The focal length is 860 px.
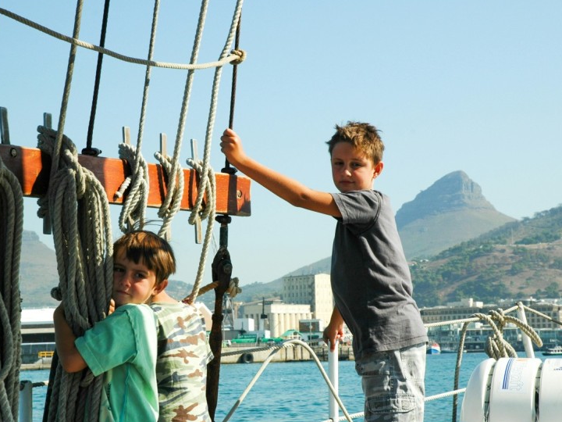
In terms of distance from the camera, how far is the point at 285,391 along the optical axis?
36.9 m

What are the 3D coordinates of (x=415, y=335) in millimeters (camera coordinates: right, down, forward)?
(388, 358, 2466)

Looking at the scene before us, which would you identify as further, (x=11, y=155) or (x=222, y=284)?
(x=222, y=284)

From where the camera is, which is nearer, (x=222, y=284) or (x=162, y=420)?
(x=162, y=420)

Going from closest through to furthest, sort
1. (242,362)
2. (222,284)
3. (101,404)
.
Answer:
(101,404), (222,284), (242,362)

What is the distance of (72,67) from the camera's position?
2.34 m

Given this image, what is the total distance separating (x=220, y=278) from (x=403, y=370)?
664 millimetres

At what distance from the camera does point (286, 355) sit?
69.3m

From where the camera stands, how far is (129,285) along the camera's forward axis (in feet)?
7.34

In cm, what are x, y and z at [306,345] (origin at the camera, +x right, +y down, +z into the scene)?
(10, 53, 340)

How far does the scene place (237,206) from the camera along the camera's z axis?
278 cm

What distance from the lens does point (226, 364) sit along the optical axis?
211ft

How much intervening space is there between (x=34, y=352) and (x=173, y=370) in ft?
159

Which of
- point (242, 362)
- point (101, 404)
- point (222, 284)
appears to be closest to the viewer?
point (101, 404)

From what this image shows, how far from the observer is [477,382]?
146 inches

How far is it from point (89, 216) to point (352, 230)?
2.42ft

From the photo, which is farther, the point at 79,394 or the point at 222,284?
the point at 222,284

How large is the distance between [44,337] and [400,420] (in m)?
48.4

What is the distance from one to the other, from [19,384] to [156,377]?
35cm

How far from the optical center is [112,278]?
2.21 meters

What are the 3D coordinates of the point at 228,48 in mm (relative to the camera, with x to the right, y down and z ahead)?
(-162, -499, 2640)

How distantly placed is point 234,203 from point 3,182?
2.75 feet

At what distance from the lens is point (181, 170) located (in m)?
2.55
